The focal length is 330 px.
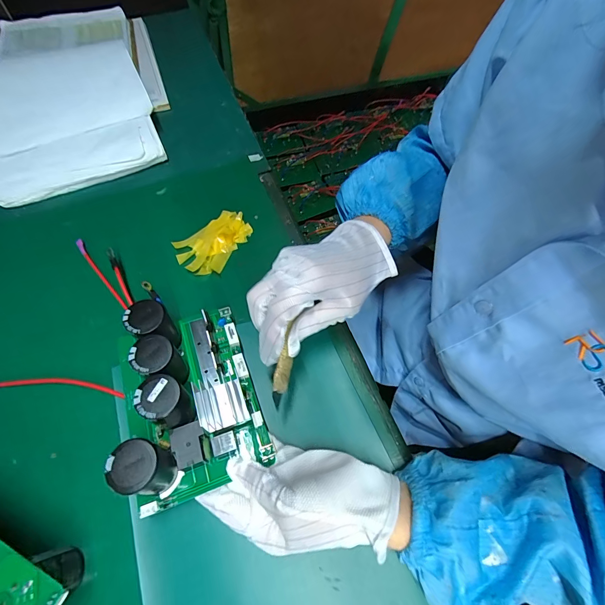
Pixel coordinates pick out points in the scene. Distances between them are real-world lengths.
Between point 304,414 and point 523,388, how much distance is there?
0.178 m

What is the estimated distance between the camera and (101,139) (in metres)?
0.446

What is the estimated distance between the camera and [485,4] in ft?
2.805

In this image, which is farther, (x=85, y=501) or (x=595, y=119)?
(x=85, y=501)

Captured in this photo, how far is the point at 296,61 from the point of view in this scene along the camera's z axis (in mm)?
835

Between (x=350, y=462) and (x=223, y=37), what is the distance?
2.861 feet

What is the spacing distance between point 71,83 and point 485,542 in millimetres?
665

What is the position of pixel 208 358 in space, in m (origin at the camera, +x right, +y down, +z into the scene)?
(-0.091, 0.054, 0.323)

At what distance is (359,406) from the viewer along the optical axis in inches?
12.58

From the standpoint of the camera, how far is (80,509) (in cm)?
29.2

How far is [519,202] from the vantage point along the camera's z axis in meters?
0.221

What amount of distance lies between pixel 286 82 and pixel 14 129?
26.05 inches

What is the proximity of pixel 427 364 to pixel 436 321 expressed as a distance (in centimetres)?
9.9

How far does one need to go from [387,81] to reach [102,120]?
2.832ft

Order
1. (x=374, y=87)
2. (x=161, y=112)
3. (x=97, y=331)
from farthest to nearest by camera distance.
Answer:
1. (x=374, y=87)
2. (x=161, y=112)
3. (x=97, y=331)

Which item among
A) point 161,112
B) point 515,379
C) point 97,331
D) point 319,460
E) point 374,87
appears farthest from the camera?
point 374,87

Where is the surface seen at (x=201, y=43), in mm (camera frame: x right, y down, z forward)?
(-218, -559, 723)

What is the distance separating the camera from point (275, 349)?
0.909ft

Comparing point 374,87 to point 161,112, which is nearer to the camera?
point 161,112

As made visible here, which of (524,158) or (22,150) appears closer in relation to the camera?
(524,158)

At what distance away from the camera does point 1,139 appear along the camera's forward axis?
1.393 ft

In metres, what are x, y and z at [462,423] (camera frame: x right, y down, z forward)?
(0.177, 0.134, 0.369)

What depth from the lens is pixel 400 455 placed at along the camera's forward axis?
11.93 inches
